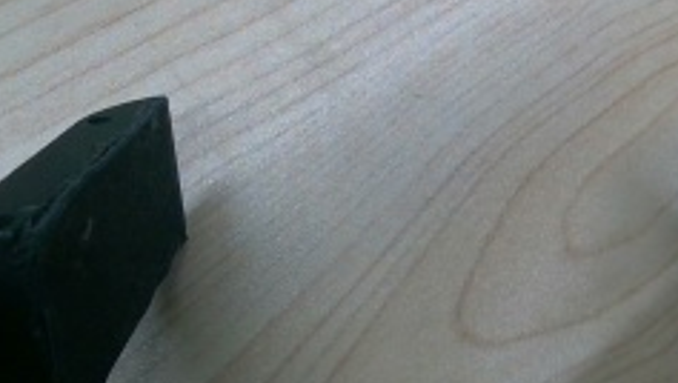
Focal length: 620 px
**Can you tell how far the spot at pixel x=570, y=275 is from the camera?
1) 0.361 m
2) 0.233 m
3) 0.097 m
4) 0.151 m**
3)

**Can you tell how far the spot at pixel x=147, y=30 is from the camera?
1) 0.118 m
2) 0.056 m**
1)

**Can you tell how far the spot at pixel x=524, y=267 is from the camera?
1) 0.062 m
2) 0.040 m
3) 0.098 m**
3)

